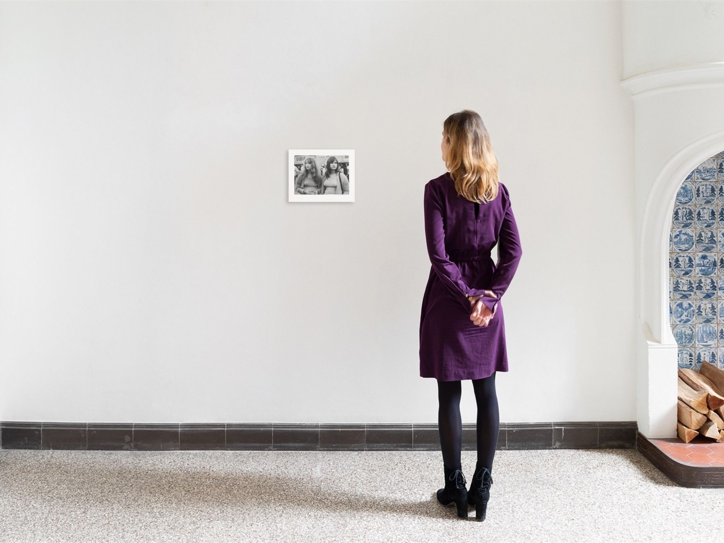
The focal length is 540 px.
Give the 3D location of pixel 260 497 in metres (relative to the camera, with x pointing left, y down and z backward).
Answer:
(0.48, 1.08, -2.56)

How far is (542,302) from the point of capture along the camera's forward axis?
10.2 ft

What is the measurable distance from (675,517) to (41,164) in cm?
373

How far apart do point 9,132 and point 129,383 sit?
5.27ft

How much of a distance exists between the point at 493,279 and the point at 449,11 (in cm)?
168

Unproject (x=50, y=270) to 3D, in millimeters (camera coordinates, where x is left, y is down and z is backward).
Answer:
(1817, -9, -3155)

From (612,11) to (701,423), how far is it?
2378mm

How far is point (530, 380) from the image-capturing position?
314 cm

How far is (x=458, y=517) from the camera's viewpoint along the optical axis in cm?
235

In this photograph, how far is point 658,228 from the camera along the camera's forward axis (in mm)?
2992

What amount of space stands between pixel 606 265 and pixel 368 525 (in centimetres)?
197

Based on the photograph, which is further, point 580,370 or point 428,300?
point 580,370

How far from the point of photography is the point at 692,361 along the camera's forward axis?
3554 mm

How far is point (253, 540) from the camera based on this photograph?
7.16ft

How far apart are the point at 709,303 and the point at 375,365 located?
228 centimetres

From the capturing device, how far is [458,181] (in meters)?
2.27

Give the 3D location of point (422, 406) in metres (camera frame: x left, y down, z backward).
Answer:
(-0.36, 0.79, -3.14)

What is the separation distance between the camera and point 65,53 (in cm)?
311

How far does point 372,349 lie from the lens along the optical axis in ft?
10.3

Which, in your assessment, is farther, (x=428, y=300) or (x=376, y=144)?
(x=376, y=144)
